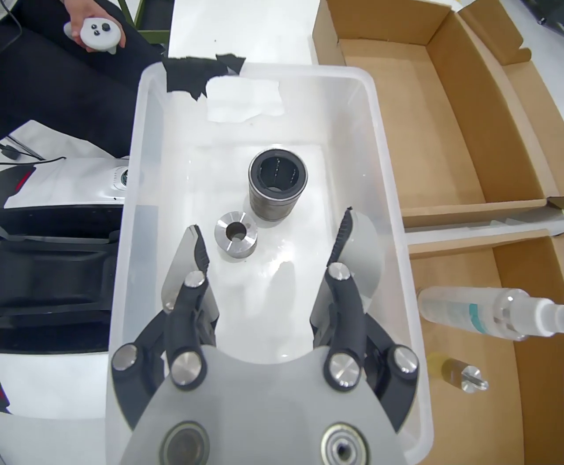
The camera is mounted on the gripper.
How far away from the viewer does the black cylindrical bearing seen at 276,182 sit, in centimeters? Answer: It's about 22.2 cm away.
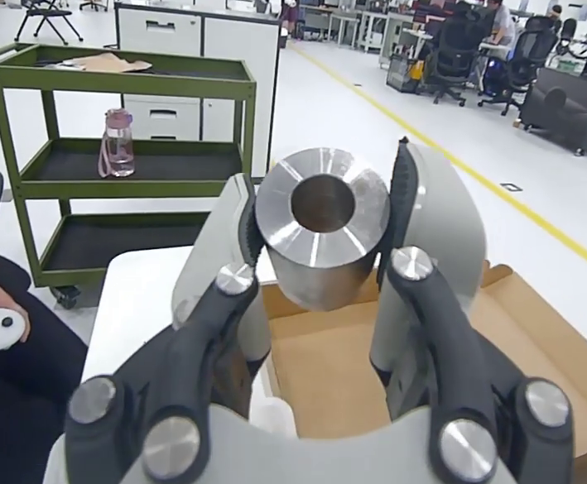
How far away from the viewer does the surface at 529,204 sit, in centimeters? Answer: It's about 217.0 cm away.
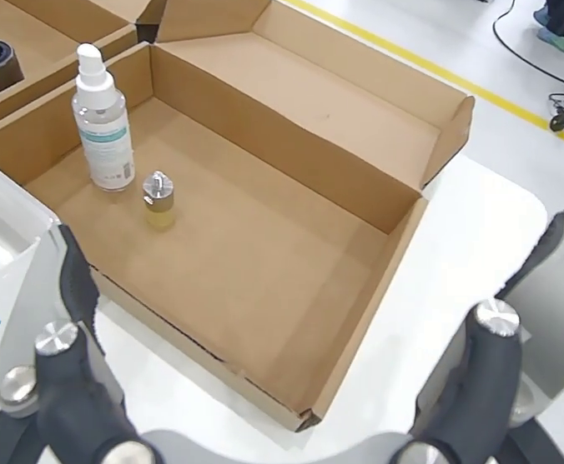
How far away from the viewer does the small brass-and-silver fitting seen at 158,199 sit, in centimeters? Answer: It's about 33.5 cm away.
